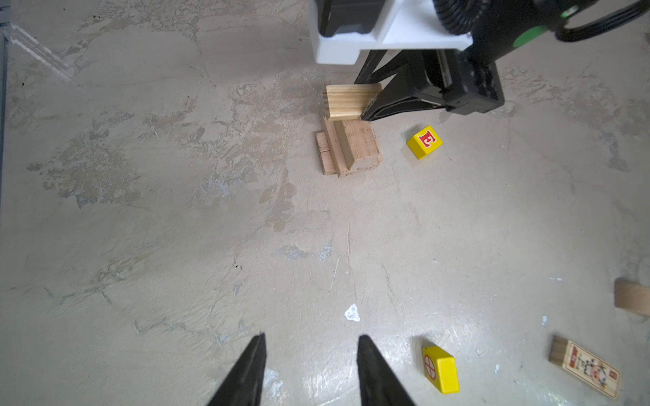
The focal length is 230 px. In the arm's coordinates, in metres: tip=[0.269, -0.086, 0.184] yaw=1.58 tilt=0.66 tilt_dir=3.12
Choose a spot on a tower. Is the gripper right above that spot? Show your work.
Tower: pixel (351, 147)
Spot straight below the gripper: (306, 273)
Gap right in the picture ~ 0.048 m
Gap up in the picture ~ 0.126 m
Picture right, in the arm's axes = (cos(yaw), sin(yaw)) = (cos(1.58), sin(1.58)) = (-0.009, 1.000)
Picture up, in the arm's axes = (-sin(yaw), cos(yaw)) = (-1.000, -0.009)
Move = gap right * picture right + gap up * picture up = 0.048 * (-0.009, 1.000) + 0.126 * (-1.000, -0.009) = (-0.126, 0.047) m
Goal = tip + move = (0.269, -0.086) + (-0.126, 0.047) = (0.143, -0.039) m
Distance to move = sqrt((-0.126)**2 + 0.047**2) = 0.134 m
Lined up (within 0.02 m)? 0.134 >= 0.02, so no
